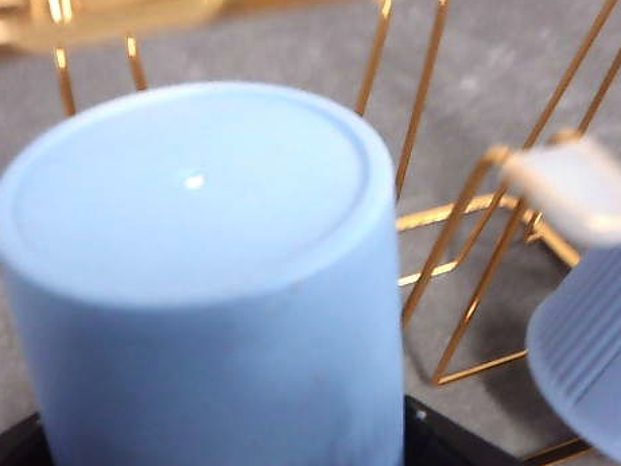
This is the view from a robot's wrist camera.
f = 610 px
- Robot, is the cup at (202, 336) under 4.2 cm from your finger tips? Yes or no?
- No
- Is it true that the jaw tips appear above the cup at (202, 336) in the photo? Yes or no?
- No
